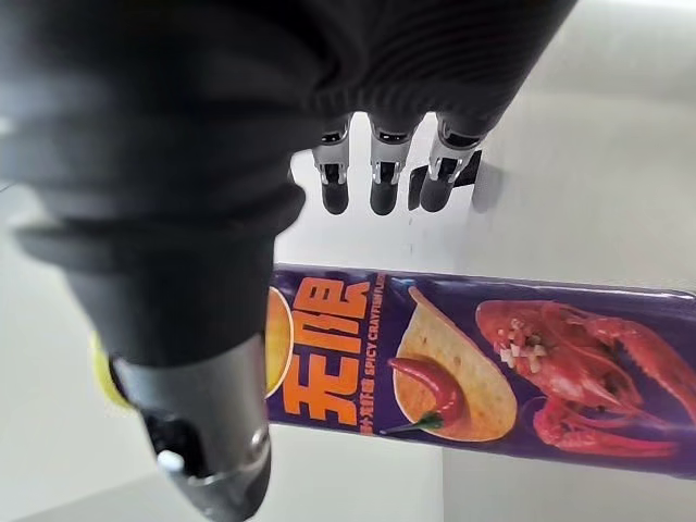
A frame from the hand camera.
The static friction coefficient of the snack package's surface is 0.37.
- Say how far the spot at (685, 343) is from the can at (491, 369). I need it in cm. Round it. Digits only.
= 5
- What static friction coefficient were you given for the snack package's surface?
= The snack package's surface has a static friction coefficient of 0.37.
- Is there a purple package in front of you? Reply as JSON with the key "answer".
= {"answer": "yes"}
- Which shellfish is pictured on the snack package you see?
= A red crayfish
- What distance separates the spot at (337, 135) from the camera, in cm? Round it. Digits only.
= 13
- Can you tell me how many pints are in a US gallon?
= There are 8 US pints in a US gallon.
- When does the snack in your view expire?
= Can't tell from the photo
